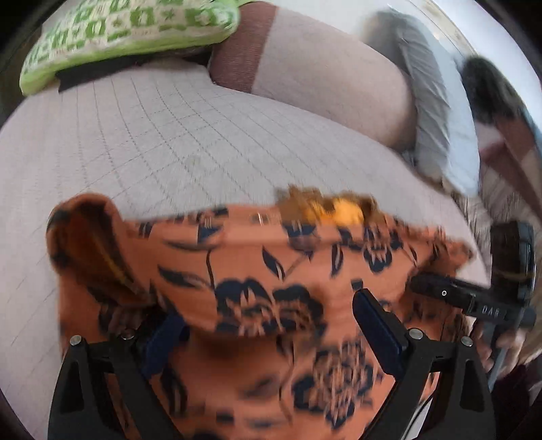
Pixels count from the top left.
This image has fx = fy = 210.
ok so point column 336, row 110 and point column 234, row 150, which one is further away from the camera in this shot Of the pair point column 336, row 110 and point column 234, row 150, the one farther out is point column 336, row 110.
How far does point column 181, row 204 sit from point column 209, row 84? The segment joining point column 209, row 84 and point column 181, row 204 has a length of 27.9 centimeters.
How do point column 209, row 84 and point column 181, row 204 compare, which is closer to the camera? Comparing point column 209, row 84 with point column 181, row 204, the nearer to the camera is point column 181, row 204.
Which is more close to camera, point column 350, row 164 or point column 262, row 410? Between point column 262, row 410 and point column 350, row 164, the nearer to the camera turns out to be point column 262, row 410.
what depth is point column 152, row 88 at Measured from the camera, point column 152, row 88 is 23.0 centimeters away.
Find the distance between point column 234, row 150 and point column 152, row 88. A string stretched from point column 234, row 150 to point column 152, row 88 would measure 19.7 centimeters.
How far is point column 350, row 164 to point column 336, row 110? A straight line from point column 350, row 164 to point column 336, row 110 would be 19.1 centimeters long.
